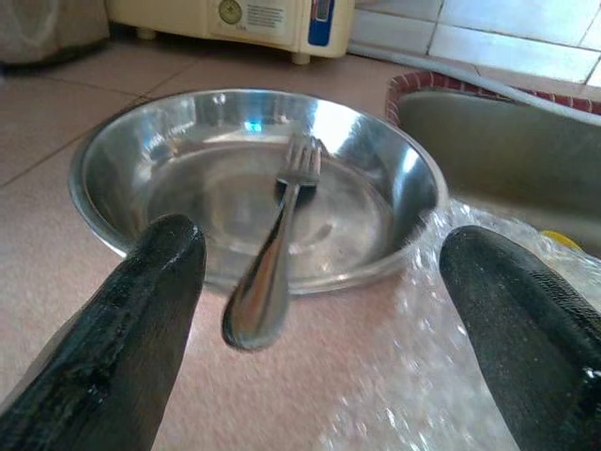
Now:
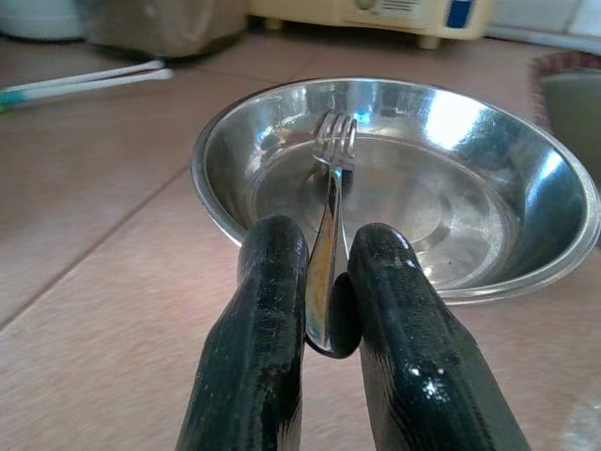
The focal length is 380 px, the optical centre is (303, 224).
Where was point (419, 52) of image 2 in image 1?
[290, 67]
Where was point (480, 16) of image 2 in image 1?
[337, 35]
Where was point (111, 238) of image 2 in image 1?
out of view
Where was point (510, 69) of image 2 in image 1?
[373, 85]
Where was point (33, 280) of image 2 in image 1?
out of view
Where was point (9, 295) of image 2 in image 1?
out of view
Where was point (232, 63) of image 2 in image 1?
[88, 73]
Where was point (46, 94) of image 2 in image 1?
out of view
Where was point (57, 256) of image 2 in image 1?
out of view
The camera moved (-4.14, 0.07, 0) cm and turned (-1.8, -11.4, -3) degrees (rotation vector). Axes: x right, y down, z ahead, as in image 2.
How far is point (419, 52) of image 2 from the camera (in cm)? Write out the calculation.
Match in image 1: (290, 67)
Lens distortion: small
With the camera's turn undone = (290, 67) rotated by (1.8, 11.4, 3) degrees = (375, 52)
Shift in x = 375 − 419 = -44 px
Pixels from centre = 375 − 303 = 72 px
Depth = (focal length × move right − pixels from centre × move ahead) ÷ shift = (380 × (-4.14) − 72 × 0) ÷ (-44) = (-1573.2 − 0) ÷ (-44) = -1573.2 ÷ (-44) = 35.8 cm
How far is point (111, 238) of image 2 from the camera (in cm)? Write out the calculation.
Match in image 1: out of view, so can't triangulate
Depth by eye ≈ 17.1 cm
